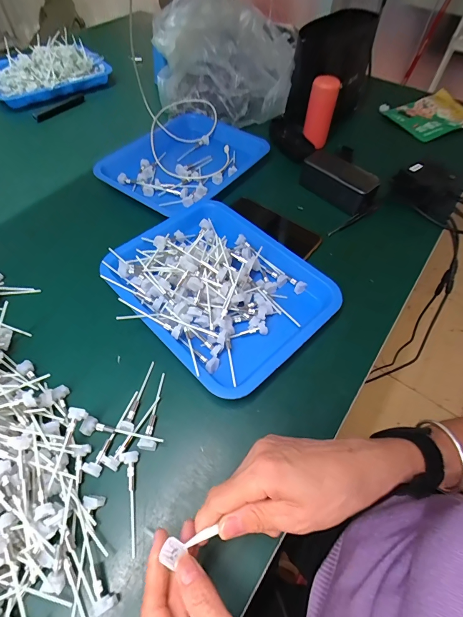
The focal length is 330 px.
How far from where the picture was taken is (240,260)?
0.460 meters

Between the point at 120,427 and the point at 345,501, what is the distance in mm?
230

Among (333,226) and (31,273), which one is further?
(333,226)

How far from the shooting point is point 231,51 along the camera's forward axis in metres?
0.665

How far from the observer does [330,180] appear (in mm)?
557

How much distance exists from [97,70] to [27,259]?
63.9 cm

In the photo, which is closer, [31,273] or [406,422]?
[31,273]

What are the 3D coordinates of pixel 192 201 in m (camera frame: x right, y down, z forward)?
(-0.067, -0.184, 0.561)

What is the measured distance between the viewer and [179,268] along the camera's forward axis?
42.3 cm

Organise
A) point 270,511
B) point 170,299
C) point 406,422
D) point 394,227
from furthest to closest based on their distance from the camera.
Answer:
1. point 406,422
2. point 394,227
3. point 170,299
4. point 270,511

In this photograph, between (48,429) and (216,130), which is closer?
(48,429)

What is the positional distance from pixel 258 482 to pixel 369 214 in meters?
0.492

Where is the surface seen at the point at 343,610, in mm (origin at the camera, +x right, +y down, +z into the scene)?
(110, 296, 318)

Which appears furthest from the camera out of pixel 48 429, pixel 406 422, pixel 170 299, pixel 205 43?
pixel 406 422

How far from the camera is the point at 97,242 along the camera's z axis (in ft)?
1.682

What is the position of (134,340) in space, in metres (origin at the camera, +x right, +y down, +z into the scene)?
(-0.125, 0.041, 0.419)

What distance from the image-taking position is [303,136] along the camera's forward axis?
2.226 feet

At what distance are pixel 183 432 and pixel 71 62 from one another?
94.5 cm

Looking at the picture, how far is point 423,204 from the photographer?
0.568m

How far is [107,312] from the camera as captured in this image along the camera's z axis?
1.462ft

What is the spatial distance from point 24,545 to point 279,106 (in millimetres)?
781

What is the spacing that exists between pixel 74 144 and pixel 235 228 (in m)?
0.375
